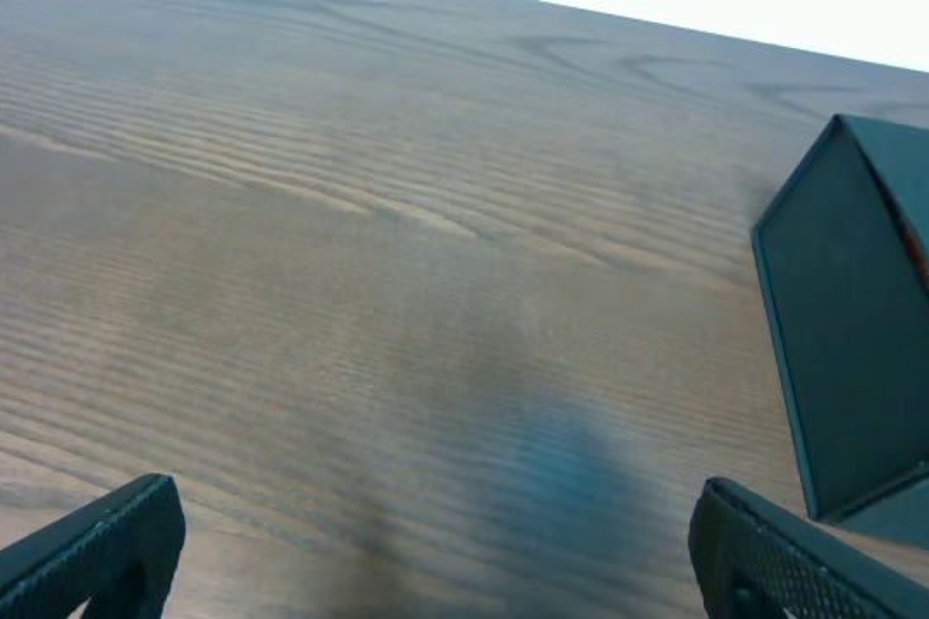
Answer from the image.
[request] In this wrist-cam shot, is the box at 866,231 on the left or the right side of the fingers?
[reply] right
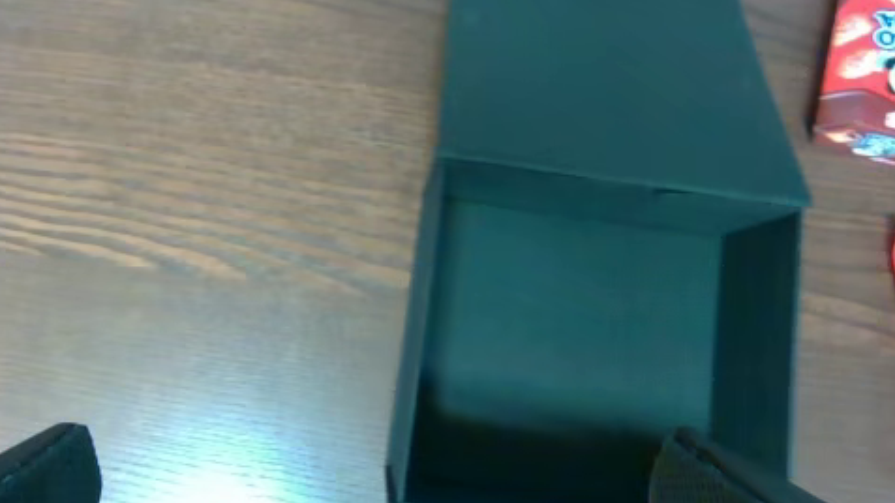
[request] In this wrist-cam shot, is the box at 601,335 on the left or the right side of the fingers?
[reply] right
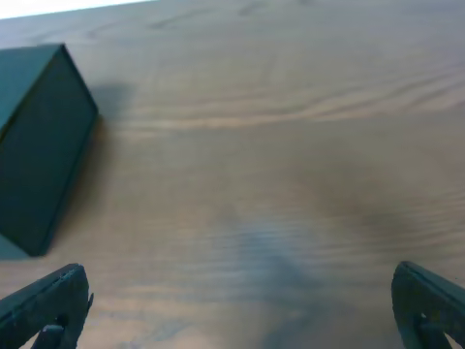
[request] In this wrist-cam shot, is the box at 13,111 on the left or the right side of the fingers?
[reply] left
